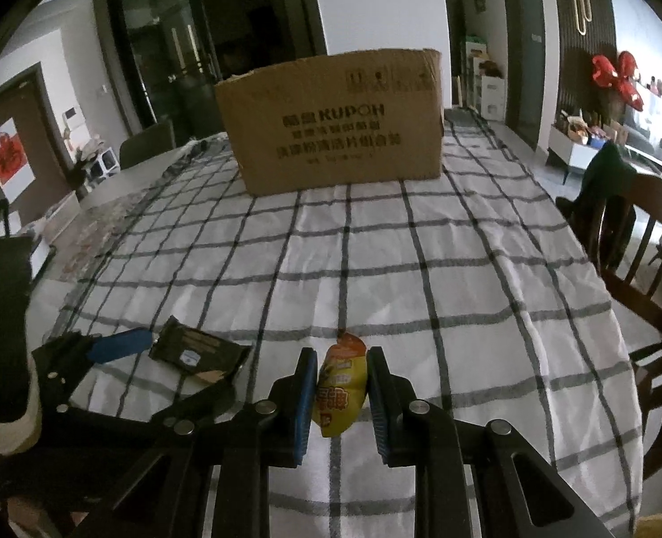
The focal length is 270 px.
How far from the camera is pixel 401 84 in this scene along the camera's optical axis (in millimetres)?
212

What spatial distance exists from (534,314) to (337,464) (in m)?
0.157

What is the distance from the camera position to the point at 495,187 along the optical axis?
0.261 meters

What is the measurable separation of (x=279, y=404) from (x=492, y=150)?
1.394 ft

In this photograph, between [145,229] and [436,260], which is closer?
[436,260]

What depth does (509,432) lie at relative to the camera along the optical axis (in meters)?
0.056

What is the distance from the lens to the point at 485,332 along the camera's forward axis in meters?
0.150

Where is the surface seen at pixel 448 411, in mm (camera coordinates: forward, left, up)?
(123, -63, -76)

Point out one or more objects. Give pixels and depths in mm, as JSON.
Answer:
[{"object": "yellow snack pouch", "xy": [341, 391], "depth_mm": 99}, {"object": "box", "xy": [337, 122], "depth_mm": 248}, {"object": "bench", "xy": [426, 264], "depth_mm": 201}]

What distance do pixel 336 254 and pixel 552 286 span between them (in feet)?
0.588

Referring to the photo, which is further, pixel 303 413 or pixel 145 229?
pixel 145 229

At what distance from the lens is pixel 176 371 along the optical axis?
169mm

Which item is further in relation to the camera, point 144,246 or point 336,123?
point 144,246

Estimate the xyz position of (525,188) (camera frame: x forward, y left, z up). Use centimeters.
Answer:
(25.1, -22.5, 9.7)

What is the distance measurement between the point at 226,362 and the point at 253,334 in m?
0.030

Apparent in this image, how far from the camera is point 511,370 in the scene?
12.7cm

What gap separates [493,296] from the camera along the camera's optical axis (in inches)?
6.52

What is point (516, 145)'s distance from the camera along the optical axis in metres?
2.015
